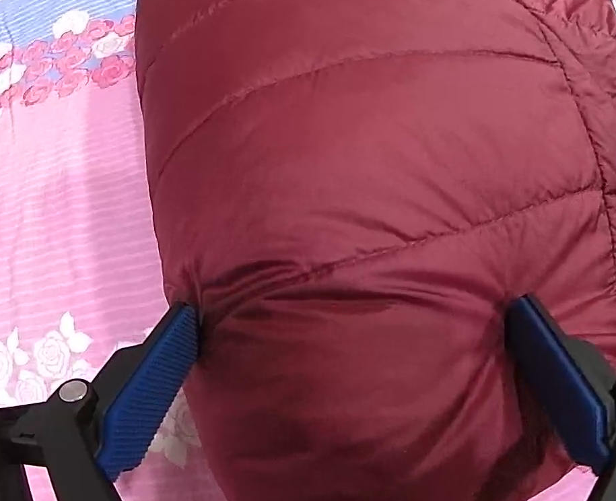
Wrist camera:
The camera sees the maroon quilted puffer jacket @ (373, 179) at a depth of 0.106 meters.
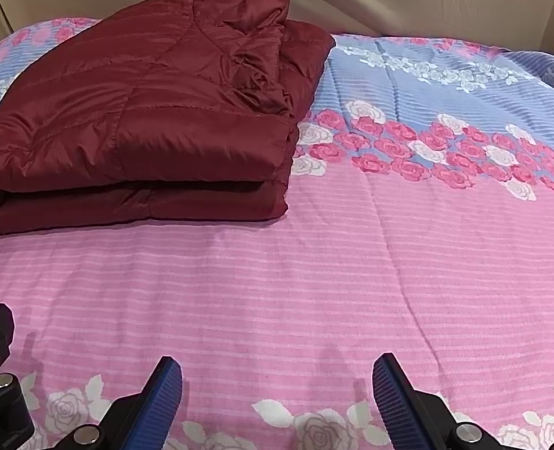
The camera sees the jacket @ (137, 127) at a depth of 0.154 meters.
